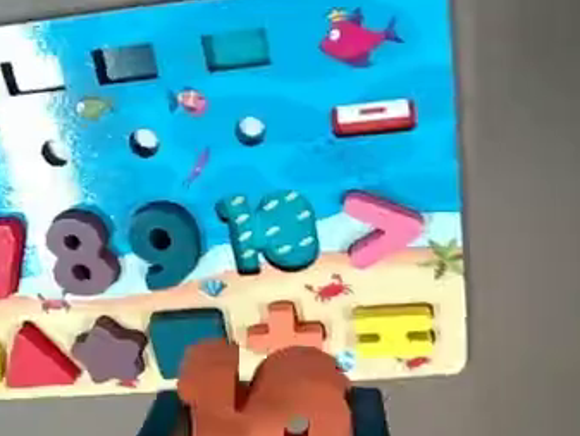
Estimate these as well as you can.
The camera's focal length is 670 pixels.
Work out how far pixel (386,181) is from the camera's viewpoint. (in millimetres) It's roughly 269 mm from the lens.
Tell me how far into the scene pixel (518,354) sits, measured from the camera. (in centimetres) The camera is 30.4 cm from pixel (518,354).
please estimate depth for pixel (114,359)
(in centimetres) Maybe 31.8 cm.
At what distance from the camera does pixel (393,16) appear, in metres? Around 0.241 m.
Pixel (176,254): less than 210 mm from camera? No.
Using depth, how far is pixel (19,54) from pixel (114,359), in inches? Close to 5.7 in.
